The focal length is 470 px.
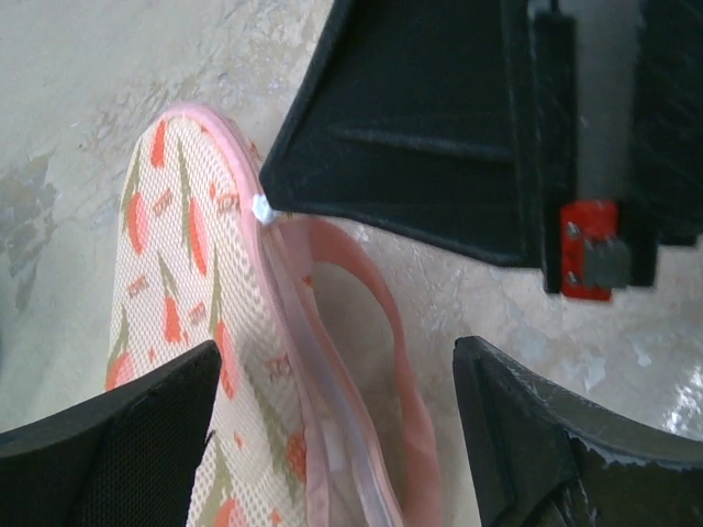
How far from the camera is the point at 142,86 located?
13.47 inches

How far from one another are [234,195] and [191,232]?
43mm

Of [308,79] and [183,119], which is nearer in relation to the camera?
[308,79]

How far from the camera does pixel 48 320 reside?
12.44 inches

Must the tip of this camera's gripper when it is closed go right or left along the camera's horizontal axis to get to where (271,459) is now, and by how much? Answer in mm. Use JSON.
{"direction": "left", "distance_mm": 23}

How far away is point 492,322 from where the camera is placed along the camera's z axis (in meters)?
0.238

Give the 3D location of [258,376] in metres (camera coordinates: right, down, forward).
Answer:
(-0.029, 0.035, 0.146)

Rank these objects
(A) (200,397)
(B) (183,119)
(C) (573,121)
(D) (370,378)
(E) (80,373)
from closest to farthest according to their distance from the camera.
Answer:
1. (C) (573,121)
2. (A) (200,397)
3. (B) (183,119)
4. (D) (370,378)
5. (E) (80,373)

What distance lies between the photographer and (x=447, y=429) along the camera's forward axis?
23.2 cm

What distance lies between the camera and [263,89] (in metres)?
0.312

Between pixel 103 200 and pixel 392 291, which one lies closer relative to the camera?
pixel 392 291

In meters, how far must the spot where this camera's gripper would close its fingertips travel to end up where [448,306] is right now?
0.111

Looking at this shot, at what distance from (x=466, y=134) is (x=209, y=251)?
0.109 m

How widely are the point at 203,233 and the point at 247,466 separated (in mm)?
82

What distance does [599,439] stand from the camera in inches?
2.59

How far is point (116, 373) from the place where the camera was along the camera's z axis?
0.242 metres

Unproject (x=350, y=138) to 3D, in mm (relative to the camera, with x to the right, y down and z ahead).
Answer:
(0, -28, 107)

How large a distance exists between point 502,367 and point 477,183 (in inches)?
1.77

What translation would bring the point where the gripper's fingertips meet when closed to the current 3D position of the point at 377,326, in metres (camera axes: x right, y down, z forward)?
(0.016, 0.008, 0.105)

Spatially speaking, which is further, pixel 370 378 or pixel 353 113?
pixel 370 378

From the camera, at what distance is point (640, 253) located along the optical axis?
0.066 metres

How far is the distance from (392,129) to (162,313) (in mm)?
169

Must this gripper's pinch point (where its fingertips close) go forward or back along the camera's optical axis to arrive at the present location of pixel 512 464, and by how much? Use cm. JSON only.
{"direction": "back", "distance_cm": 5.6}

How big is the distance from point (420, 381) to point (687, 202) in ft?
0.639

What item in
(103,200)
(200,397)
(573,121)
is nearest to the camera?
(573,121)

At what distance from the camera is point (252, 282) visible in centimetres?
14.5

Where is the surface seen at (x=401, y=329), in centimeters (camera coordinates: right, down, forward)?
(2.6, 3.5, 24.6)
